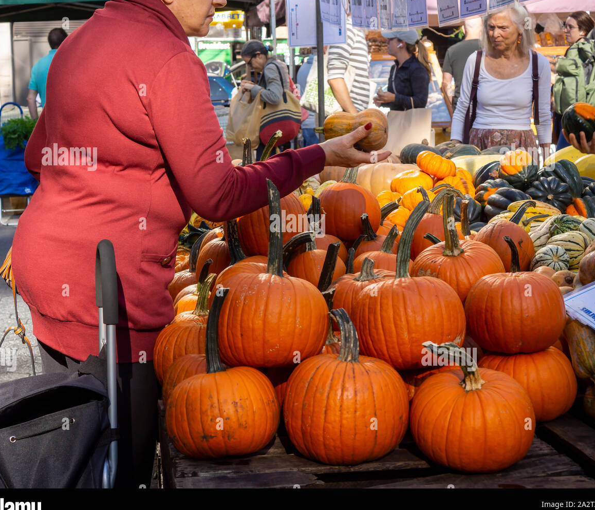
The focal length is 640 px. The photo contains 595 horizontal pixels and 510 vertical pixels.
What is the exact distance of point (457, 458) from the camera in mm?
1668

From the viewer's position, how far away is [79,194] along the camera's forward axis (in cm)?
182

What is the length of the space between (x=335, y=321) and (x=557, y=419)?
0.75m

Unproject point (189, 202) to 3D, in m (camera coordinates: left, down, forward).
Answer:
(0.31, -0.15, 1.83)

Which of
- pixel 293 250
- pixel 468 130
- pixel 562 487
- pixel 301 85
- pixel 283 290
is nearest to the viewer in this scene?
pixel 562 487

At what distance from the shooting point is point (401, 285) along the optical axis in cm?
197

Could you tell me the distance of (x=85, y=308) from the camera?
1.90 meters

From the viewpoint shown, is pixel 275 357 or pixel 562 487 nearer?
pixel 562 487

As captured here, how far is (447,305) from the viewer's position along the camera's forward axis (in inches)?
75.8

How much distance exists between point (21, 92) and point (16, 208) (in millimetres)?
10311

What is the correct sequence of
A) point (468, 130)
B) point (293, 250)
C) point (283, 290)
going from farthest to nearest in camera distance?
point (468, 130), point (293, 250), point (283, 290)

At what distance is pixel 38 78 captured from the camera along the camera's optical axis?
30.3 ft

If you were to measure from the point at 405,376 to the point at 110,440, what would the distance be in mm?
924

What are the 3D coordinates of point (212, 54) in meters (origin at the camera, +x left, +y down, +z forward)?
(3.45, -8.20, 25.91)

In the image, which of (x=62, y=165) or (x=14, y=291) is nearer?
(x=62, y=165)

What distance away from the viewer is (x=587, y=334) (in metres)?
2.01

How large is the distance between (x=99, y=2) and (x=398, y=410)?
10.6 metres

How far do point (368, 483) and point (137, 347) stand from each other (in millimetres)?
858

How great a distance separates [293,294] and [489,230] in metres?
1.36

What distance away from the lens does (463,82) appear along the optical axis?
5612 mm

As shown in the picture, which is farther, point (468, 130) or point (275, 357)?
point (468, 130)

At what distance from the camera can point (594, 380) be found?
1.96 meters

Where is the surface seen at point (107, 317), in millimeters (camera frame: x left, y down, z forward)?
(480, 157, 1613)
